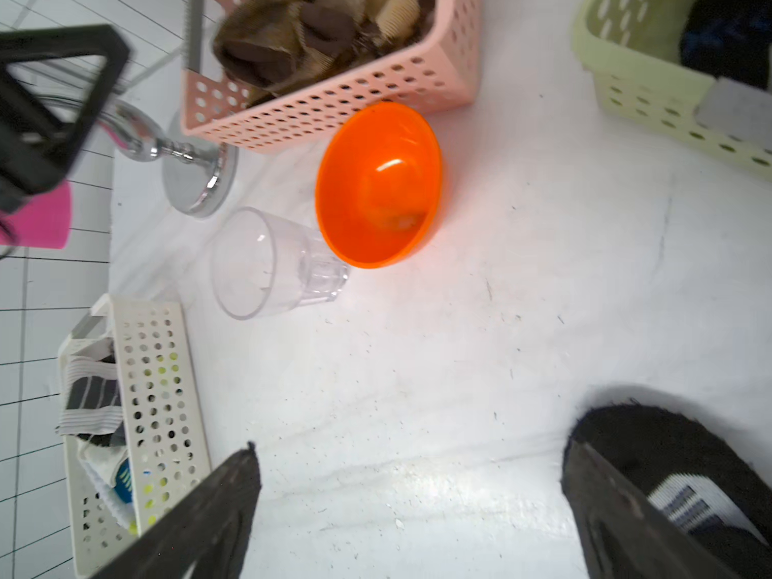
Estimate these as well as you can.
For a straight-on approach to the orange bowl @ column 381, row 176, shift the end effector 2.7 cm to the left and 2.9 cm up.
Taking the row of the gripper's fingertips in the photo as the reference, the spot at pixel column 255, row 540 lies below it.
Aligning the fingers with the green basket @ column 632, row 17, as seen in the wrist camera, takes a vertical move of 12.2 cm up.
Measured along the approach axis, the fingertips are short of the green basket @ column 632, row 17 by 16.1 cm.
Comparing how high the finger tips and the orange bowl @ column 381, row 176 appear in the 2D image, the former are lower.
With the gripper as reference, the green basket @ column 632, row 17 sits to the right.
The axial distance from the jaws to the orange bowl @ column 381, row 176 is 22.9 cm.
